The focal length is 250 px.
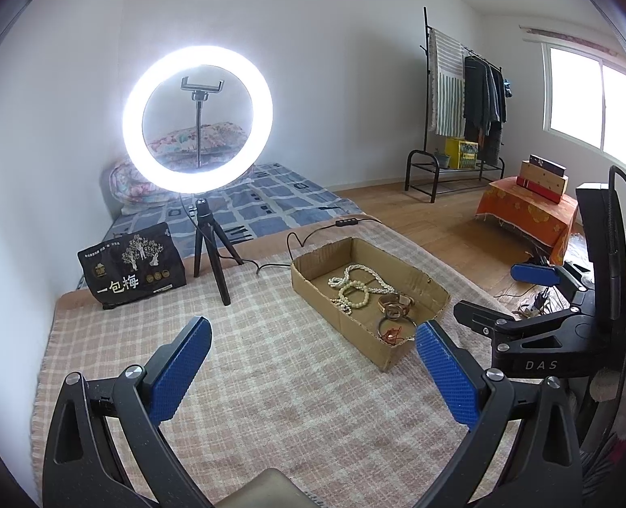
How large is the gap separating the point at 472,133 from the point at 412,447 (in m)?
2.700

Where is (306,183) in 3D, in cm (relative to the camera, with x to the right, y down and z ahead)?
(-2.9, -34.3, 118.5)

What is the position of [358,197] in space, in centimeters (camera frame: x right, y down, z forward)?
(35.9, -44.3, 190.5)

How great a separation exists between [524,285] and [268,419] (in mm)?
1301

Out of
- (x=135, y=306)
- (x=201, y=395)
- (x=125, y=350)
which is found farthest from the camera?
(x=135, y=306)

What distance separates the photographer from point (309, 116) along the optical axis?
161.8 cm

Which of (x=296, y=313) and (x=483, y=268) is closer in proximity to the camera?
(x=296, y=313)

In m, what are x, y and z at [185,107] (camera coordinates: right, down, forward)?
(-0.786, -0.903, 1.205)

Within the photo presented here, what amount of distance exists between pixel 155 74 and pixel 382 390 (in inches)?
22.56

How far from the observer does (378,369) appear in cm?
33.4

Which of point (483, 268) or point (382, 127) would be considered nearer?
point (483, 268)

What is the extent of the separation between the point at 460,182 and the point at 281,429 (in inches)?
112.30

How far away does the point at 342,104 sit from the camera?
1662 mm

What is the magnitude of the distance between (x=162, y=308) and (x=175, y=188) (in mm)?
248

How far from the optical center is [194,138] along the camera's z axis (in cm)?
95.5

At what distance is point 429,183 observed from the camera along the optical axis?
2201 mm

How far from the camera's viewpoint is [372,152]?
6.531 feet

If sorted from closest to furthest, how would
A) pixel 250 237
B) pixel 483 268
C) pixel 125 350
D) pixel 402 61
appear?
pixel 125 350 → pixel 250 237 → pixel 483 268 → pixel 402 61

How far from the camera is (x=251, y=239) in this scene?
71.4cm

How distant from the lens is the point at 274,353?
0.367m

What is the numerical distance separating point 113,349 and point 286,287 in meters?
0.383

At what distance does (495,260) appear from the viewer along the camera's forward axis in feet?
3.675

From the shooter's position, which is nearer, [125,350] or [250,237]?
[125,350]
